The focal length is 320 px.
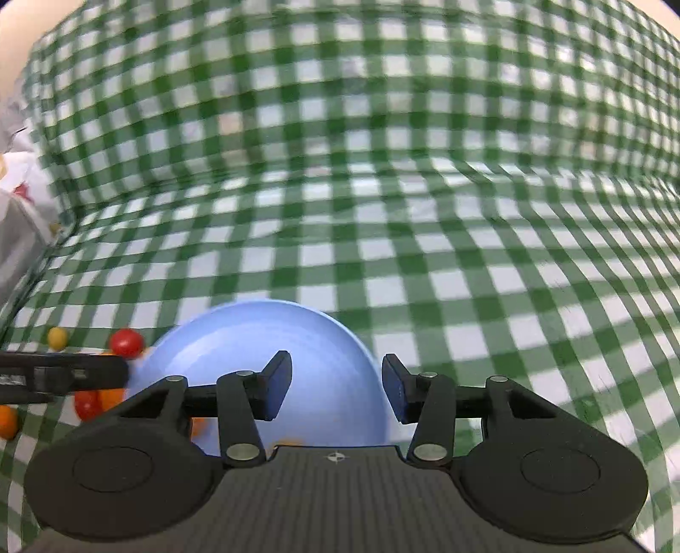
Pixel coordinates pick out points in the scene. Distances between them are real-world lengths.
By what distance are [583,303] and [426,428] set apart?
0.968ft

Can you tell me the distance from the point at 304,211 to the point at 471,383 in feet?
0.889

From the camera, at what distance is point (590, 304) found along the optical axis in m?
0.250

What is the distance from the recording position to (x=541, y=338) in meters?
0.239

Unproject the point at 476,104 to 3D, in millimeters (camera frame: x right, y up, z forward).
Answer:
(211, 276, 393)

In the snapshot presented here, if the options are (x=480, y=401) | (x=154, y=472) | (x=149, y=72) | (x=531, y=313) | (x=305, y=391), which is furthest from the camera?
(x=149, y=72)

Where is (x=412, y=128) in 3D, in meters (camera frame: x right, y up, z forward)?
(0.112, 0.235, 0.427)

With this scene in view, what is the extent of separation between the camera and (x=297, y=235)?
1.138ft

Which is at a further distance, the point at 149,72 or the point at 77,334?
the point at 149,72

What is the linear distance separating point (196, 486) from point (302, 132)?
45.9cm

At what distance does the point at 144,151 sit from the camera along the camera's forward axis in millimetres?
408

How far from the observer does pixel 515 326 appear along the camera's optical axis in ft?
0.824

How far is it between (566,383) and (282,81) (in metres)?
0.489

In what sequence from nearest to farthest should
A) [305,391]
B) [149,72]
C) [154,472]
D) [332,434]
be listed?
[154,472]
[332,434]
[305,391]
[149,72]

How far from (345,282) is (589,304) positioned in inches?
10.10

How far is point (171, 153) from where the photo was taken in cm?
41.8

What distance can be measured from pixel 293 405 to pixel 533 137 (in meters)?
0.526

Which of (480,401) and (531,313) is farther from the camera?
(531,313)

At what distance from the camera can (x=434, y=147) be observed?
0.446 metres

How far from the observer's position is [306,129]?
41.9 centimetres

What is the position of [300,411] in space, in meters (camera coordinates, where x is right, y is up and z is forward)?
(-0.027, -0.091, 0.214)

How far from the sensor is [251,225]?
371mm

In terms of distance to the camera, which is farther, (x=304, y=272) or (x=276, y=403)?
(x=304, y=272)
